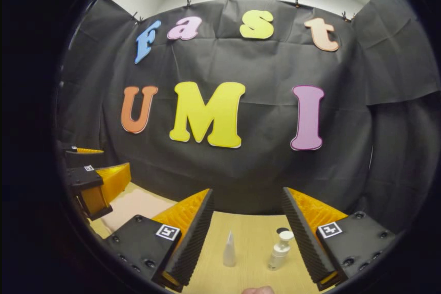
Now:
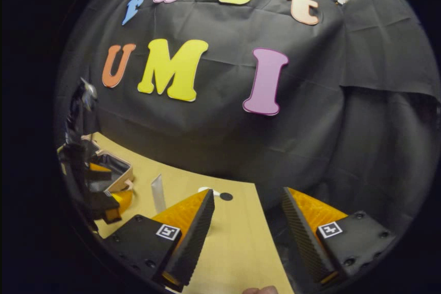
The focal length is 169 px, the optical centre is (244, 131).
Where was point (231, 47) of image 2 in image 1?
[268, 87]
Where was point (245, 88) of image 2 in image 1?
[291, 128]
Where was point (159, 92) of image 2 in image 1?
[198, 140]
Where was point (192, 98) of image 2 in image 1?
[237, 144]
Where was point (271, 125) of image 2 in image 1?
[315, 157]
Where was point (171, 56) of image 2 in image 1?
[205, 101]
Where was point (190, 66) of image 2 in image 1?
[230, 111]
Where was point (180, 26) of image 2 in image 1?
[208, 67]
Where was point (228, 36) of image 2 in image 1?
[260, 74]
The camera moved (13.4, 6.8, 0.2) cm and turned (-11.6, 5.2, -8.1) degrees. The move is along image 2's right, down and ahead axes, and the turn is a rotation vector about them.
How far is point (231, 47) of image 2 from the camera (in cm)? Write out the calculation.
Same point in image 1: (268, 87)
Lens distortion: too large to triangulate
Depth: about 67.4 cm
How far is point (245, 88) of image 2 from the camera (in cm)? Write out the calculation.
Same point in image 1: (291, 128)
Lens distortion: too large to triangulate
Depth: about 70.6 cm
